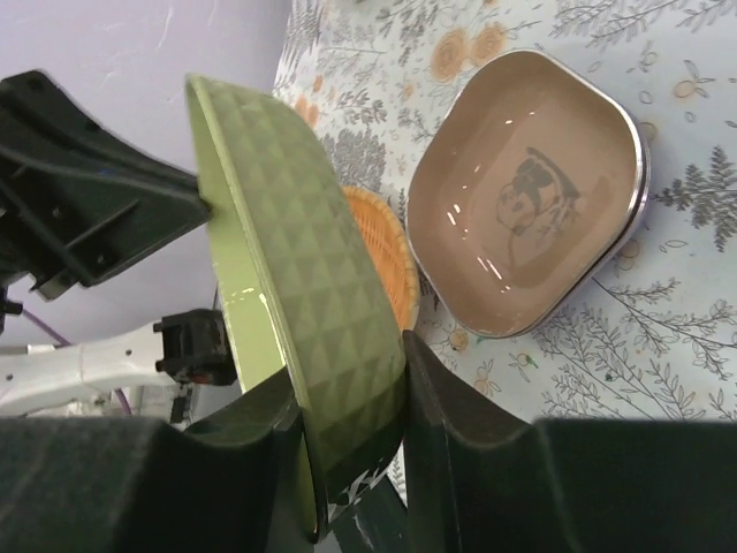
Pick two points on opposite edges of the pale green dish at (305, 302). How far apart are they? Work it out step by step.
Real size ≈ 10.4 cm
Opposite edges: (253, 91), (355, 497)
Size in pixels = √((355 - 253)² + (497 - 91)²) = 419 px
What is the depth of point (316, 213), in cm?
10.9
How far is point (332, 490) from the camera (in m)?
0.097
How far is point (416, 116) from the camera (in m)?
0.387
